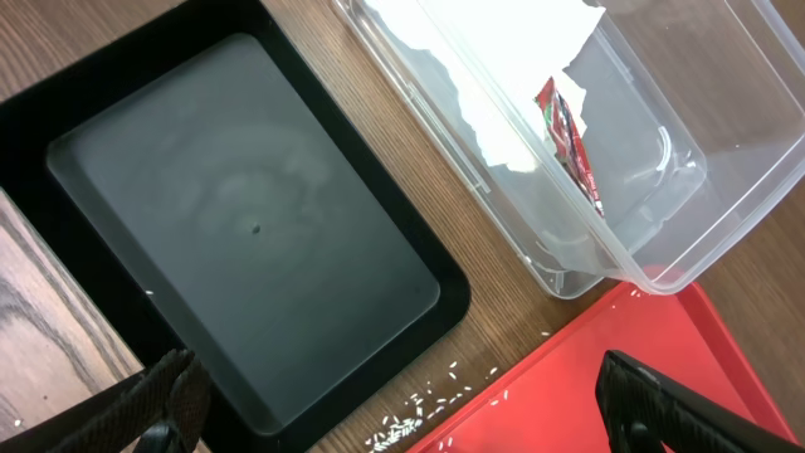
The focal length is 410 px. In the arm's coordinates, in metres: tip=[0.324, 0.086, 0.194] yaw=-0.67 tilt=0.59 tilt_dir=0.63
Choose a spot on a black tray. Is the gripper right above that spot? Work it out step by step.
Black tray: pixel (199, 184)
Where the gripper would land: (350, 304)
Error right in the image ≈ -0.108 m
Error up in the image ≈ 0.083 m
Image right, in the arm's axes = (cos(yaw), sin(yaw)) = (cos(-0.67), sin(-0.67)) = (0.784, -0.621)
Image up, in the arm's axes = (-sin(yaw), cos(yaw)) = (0.621, 0.784)
Move = error right × image right + error up × image up = -0.108 × (0.784, -0.621) + 0.083 × (0.621, 0.784) = (-0.033, 0.132) m
Goal = tip + move = (0.324, 0.086) + (-0.033, 0.132) = (0.291, 0.218) m
Distance to move = √((-0.033)² + 0.132²) = 0.136 m
Lined up (within 0.02 m)? 0.136 ≥ 0.02, so no
